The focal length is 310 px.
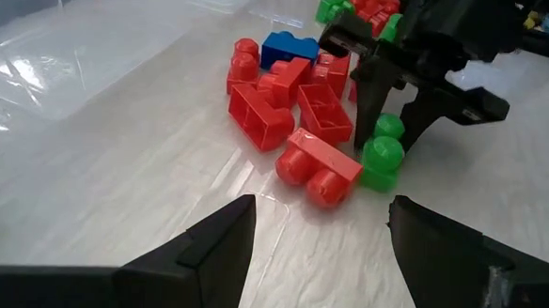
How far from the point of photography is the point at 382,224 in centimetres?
24.0

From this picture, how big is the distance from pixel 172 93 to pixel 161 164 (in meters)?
0.10

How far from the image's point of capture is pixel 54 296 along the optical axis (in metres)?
0.04

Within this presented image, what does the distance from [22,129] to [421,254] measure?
1.041 ft

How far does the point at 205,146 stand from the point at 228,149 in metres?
0.02

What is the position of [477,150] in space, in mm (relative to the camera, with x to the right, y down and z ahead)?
(218, -4, 319)

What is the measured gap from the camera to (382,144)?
249 mm

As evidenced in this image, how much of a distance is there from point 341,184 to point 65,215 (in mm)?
198

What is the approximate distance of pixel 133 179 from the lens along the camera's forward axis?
241 millimetres

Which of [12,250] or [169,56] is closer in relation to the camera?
[12,250]

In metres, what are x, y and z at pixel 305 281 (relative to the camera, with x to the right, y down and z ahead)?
(0.020, 0.085, 0.202)

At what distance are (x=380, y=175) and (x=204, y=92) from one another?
199 millimetres

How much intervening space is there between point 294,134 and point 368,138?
7.0cm

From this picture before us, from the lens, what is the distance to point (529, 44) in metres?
0.52

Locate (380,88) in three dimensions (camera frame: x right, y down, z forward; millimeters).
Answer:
(89, -55, 254)

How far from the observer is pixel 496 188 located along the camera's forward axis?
0.28m

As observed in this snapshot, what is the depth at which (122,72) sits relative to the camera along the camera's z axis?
33.5 centimetres

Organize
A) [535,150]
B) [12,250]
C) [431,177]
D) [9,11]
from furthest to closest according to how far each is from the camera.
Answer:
1. [9,11]
2. [535,150]
3. [431,177]
4. [12,250]

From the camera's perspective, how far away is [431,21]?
0.756ft

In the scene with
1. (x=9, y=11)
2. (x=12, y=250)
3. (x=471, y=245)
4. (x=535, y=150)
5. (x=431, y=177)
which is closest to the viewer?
(x=471, y=245)

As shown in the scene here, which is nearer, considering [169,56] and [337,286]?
[337,286]

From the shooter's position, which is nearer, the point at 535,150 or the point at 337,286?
the point at 337,286

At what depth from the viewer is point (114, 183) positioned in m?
0.24
